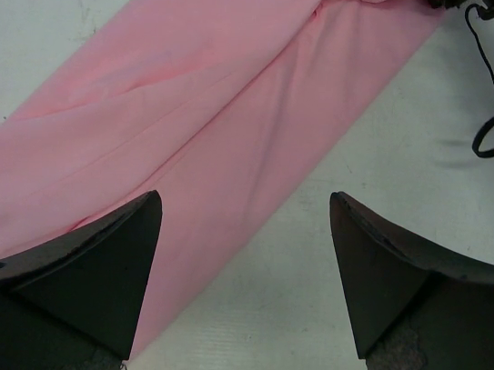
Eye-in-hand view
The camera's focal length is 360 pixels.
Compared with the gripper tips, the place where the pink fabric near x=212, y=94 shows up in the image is higher.
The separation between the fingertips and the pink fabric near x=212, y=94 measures 176 millimeters.
